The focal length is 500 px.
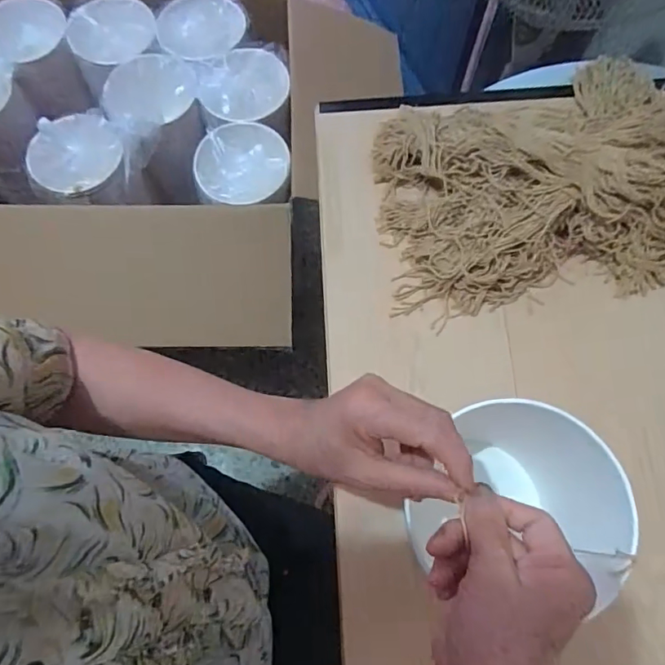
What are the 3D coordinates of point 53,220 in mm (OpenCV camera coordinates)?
(-447, -178, 794)

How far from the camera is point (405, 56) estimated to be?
4.725ft

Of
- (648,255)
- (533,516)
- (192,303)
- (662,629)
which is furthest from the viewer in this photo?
(192,303)

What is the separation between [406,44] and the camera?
141.9 cm

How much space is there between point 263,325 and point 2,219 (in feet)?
1.463

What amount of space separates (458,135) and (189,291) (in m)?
0.479

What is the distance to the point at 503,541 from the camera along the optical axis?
0.922 ft

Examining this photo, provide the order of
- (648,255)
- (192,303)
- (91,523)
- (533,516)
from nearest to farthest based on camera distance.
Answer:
(91,523) < (533,516) < (648,255) < (192,303)

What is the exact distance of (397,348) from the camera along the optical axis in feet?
1.826

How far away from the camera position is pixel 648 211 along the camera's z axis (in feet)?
1.759

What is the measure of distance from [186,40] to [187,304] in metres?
0.511

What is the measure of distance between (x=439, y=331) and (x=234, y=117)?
594 millimetres

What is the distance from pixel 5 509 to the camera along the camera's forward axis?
23.8cm

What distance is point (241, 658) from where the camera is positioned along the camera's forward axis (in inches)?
15.75

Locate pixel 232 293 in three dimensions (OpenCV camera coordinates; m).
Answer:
(-0.168, -0.064, 0.828)

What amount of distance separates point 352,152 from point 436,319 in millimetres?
228

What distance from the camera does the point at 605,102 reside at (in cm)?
62.6

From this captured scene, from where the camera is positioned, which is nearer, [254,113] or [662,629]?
[662,629]

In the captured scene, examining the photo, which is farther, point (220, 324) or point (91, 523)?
point (220, 324)

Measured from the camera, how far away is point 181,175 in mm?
940

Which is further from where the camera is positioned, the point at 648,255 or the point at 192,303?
the point at 192,303

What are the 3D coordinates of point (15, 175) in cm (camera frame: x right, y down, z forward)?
(-62.3, -30.8, 97.9)

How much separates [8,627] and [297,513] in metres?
0.404
